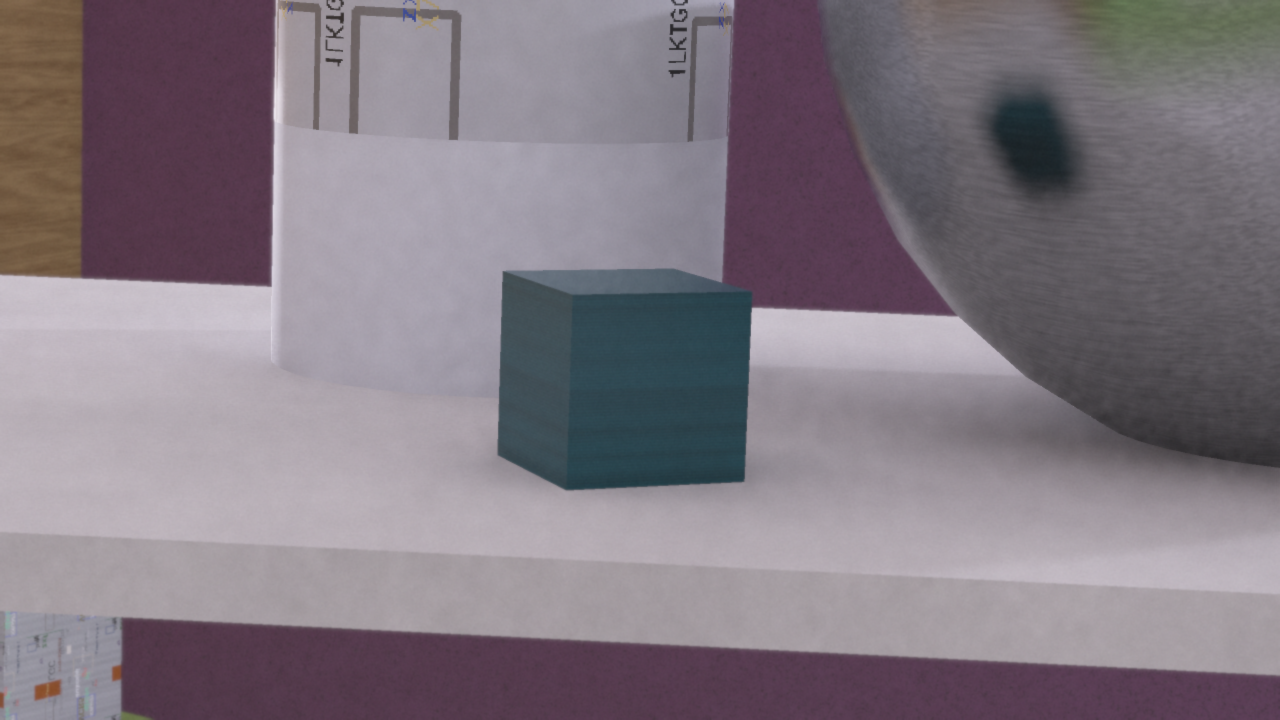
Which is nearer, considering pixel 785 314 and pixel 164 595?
pixel 164 595

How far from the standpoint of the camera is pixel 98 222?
15.093 feet

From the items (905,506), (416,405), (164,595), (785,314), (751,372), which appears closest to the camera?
(164,595)

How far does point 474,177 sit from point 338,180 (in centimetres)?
2.4

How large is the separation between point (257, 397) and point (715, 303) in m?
0.092

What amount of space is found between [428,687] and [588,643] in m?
0.322

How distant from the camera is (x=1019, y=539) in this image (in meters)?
0.340

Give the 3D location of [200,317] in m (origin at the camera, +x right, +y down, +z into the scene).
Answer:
(-0.081, -0.008, 0.512)

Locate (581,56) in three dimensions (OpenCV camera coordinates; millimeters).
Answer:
(-9, -47, 427)

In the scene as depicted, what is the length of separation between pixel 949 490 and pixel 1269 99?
0.220 ft

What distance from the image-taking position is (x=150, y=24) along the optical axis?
176.78 inches

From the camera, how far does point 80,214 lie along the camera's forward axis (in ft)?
15.154

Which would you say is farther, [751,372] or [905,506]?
[751,372]

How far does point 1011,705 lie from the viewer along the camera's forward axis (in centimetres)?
374.5

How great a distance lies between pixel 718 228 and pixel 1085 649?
0.506 ft

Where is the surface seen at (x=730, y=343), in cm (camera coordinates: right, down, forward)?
(1.2, -0.2, 36.7)

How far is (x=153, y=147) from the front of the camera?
177.73 inches

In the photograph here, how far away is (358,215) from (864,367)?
9.7 cm

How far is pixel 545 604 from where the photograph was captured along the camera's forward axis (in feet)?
1.053

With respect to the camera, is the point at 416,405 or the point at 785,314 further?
the point at 785,314

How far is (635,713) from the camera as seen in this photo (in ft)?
13.431

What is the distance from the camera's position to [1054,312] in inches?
15.16

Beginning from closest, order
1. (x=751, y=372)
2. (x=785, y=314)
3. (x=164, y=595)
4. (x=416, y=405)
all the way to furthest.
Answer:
1. (x=164, y=595)
2. (x=416, y=405)
3. (x=751, y=372)
4. (x=785, y=314)
